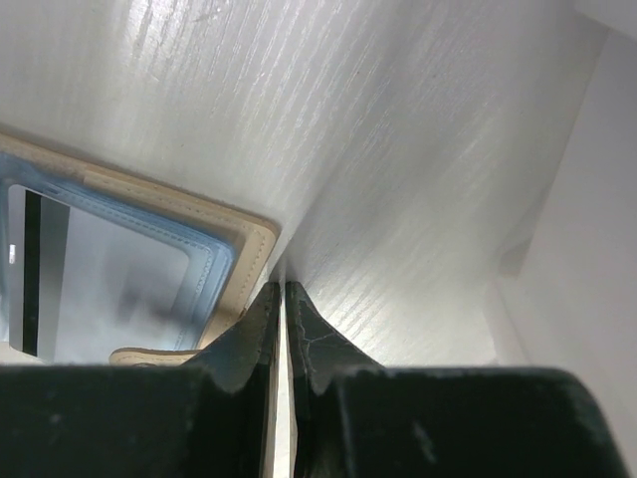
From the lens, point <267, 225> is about 13.0 centimeters away.
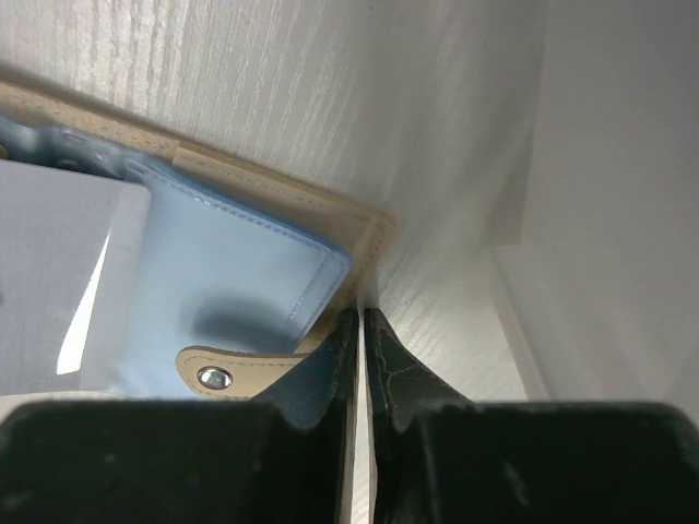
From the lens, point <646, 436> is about 3.2 centimeters away.
